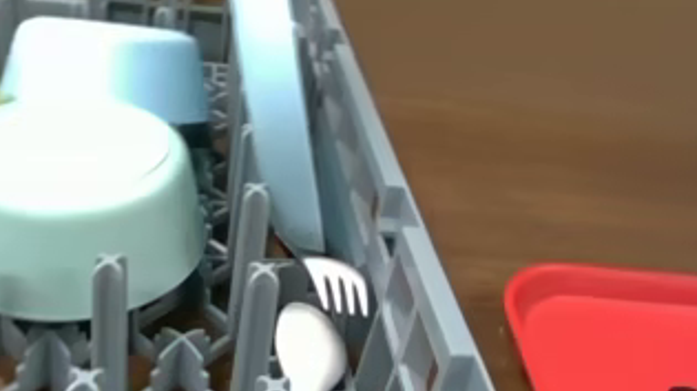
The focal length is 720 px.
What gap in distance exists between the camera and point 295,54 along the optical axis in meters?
0.270

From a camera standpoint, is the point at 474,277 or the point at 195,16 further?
the point at 195,16

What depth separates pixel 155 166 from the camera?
0.285 meters

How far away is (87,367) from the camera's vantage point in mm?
296

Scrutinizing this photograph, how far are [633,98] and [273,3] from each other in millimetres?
476

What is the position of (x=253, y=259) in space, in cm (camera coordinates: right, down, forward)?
(-4.0, 2.7, 29.9)

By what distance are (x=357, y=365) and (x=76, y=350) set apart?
11.8 centimetres

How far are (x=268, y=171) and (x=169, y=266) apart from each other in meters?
0.056

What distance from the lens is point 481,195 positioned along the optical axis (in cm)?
50.6

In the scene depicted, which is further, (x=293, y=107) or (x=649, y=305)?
(x=649, y=305)

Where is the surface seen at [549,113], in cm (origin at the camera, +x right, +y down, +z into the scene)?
(17.9, -7.4, 64.9)

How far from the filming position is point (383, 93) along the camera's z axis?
0.628m

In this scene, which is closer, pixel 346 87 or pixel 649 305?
pixel 346 87

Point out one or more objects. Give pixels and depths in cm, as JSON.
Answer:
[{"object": "fork", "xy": [337, 286], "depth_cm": 28.6}]

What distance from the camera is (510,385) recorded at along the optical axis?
1.161 ft

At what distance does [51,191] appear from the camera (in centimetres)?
26.1

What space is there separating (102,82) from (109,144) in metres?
0.069

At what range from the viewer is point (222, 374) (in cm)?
31.5
